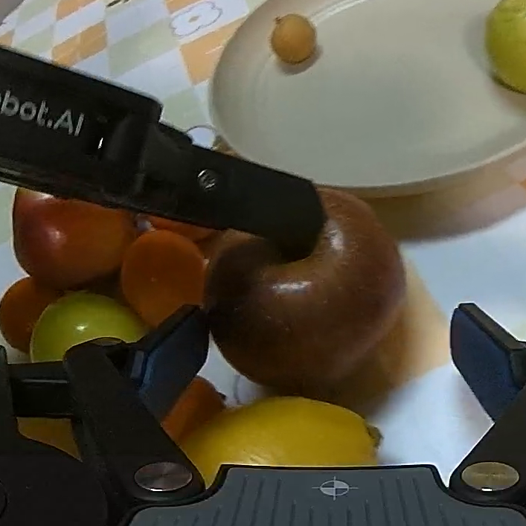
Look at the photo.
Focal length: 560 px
How much is the width of the small brown fruit at column 293, row 38? A rough figure will do. Answer in a sentence.

The small brown fruit at column 293, row 38 is approximately 1 inch in width.

How far into the scene is the small brown fruit at column 293, row 38, counting from the camera? A rough figure will do. Answer in a sentence.

The distance between the lens and the small brown fruit at column 293, row 38 is 12 inches.

Estimate how far from the lens the beige plate is. A rough figure will do. Answer in a sentence.

From the look of it, the beige plate is 10 inches from the camera.

what's the real distance the small brown fruit at column 293, row 38 to the beige plate at column 396, row 105
A rough figure will do. Answer in a sentence.

A straight line from the small brown fruit at column 293, row 38 to the beige plate at column 396, row 105 would be 3 inches long.

